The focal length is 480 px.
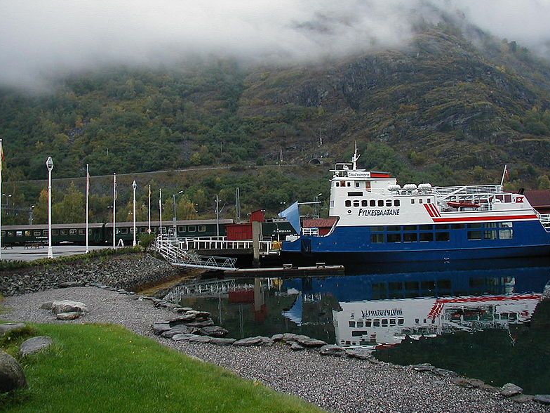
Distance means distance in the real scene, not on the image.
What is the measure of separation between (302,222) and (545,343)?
35618mm

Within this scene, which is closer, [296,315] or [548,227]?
[296,315]

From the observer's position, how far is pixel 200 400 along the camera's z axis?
6.49 meters

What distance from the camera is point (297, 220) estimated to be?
39.4 metres

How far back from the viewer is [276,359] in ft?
38.5

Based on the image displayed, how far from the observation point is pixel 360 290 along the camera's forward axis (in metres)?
27.7

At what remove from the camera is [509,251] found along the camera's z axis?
40.4 meters

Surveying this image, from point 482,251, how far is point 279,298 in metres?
22.9

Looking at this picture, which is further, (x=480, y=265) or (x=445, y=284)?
(x=480, y=265)

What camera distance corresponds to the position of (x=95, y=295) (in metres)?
21.0

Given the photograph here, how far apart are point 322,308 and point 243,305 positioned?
373 centimetres

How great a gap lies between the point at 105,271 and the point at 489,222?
30.5m

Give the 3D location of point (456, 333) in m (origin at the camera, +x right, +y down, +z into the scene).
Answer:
(6.25, 4.37, 16.61)

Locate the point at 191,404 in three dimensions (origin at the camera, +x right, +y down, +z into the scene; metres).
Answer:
(-1.08, 2.56, 6.24)

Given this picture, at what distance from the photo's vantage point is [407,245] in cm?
3994

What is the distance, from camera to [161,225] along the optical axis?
50694 millimetres

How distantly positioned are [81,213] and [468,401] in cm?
7223

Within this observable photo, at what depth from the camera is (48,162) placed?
76.7 feet

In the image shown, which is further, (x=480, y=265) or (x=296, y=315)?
(x=480, y=265)

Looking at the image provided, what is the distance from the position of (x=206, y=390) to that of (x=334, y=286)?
23.1 meters

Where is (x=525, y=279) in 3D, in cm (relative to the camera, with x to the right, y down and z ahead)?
(1592, 461, 3055)

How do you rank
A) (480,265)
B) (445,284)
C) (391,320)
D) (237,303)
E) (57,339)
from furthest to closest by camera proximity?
(480,265) > (445,284) > (237,303) > (391,320) > (57,339)

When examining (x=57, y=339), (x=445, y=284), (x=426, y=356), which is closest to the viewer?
(x=57, y=339)
